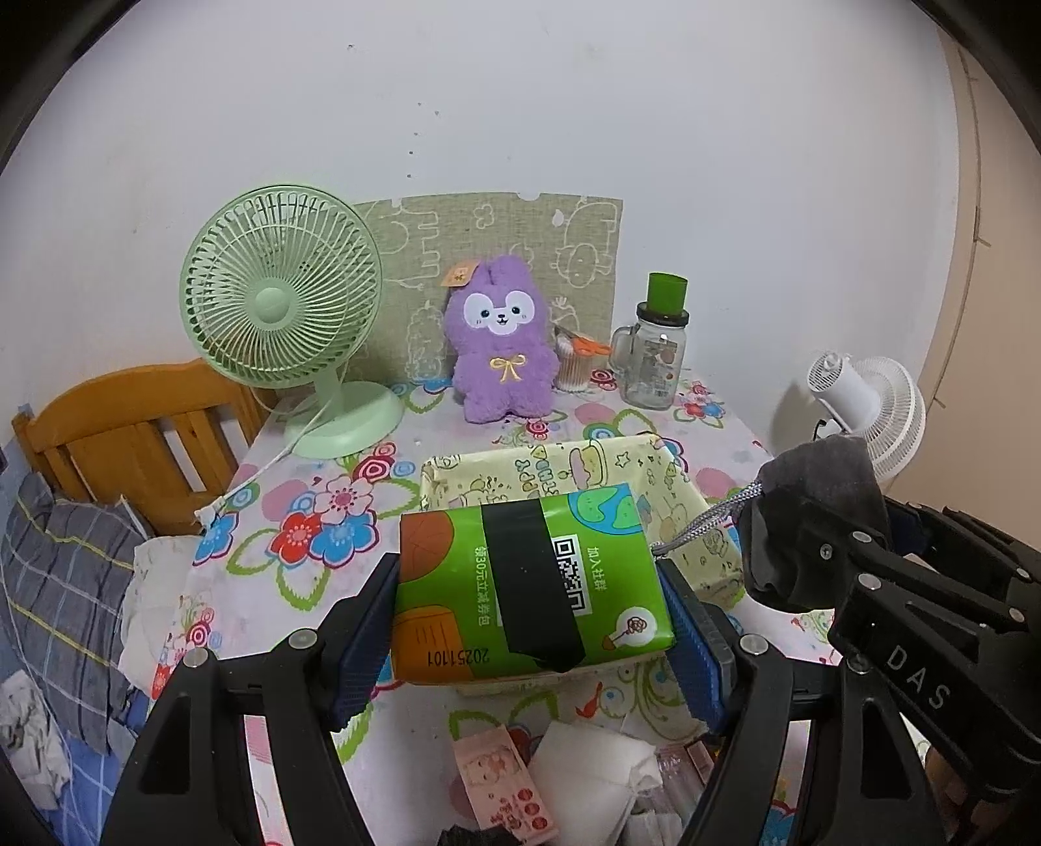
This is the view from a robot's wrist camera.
Viewed from the camera, which direction does the purple plush rabbit move if it trades places with the white fan near (865, 403): left or right?
right
Suppose the green desk fan near (283, 274) is rotated so it points at the purple plush rabbit. Does it then point right or left in the camera's view?
right
If someone pokes the left side of the white fan near (865, 403) from the camera's perspective, does it slide farther or closer with respect to the green desk fan near (283, 274)?
farther
If a photographer sorted just the purple plush rabbit and the green desk fan near (283, 274) into near and far layers, would the purple plush rabbit go in the foreground or the background?
the background
Of the green desk fan near (283, 274) and the purple plush rabbit, is the green desk fan near (283, 274) the one that isn't nearer the camera?
no
